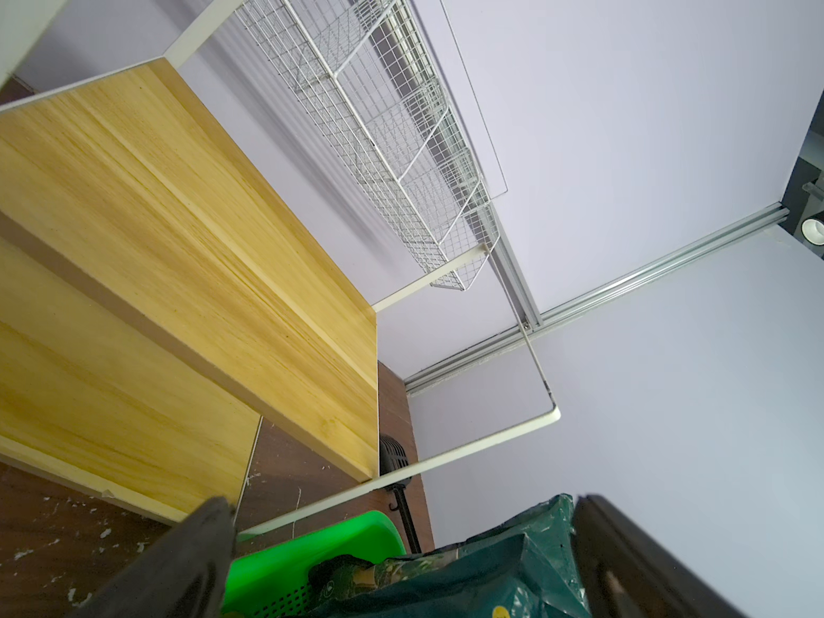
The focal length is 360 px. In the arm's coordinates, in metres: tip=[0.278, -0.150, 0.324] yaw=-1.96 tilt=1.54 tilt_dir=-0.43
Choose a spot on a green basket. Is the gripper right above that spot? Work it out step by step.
Green basket: pixel (268, 578)
Where the gripper would land: (141, 615)
Error right in the image ≈ 0.163 m
Error up in the image ≈ 0.110 m
Image right, in the arm's axes = (cos(yaw), sin(yaw)) = (cos(-1.96), sin(-1.96)) = (-0.379, -0.925)
Image up, in the arm's axes = (-sin(yaw), cos(yaw)) = (0.925, -0.379)
Move = error right * image right + error up * image up = 0.163 * (-0.379, -0.925) + 0.110 * (0.925, -0.379) = (0.040, -0.192) m
Target = tip + move = (0.278, -0.150) + (0.040, -0.192) = (0.318, -0.342) m
Length of the move = sqrt(0.040^2 + (-0.192)^2) = 0.196 m
Lined up (within 0.02 m)? 0.196 >= 0.02, so no
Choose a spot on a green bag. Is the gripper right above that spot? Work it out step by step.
Green bag: pixel (501, 582)
Where the gripper would land: (141, 615)
Error right in the image ≈ 0.154 m
Error up in the image ≈ 0.051 m
Image right, in the arm's axes = (cos(yaw), sin(yaw)) = (cos(-1.96), sin(-1.96)) = (-0.379, -0.925)
Image up, in the arm's axes = (-sin(yaw), cos(yaw)) = (0.925, -0.379)
Move = error right * image right + error up * image up = 0.154 * (-0.379, -0.925) + 0.051 * (0.925, -0.379) = (-0.011, -0.162) m
Target = tip + move = (0.278, -0.150) + (-0.011, -0.162) = (0.267, -0.312) m
Length of the move = sqrt((-0.011)^2 + (-0.162)^2) = 0.162 m
Lined up (within 0.02 m)? 0.162 >= 0.02, so no
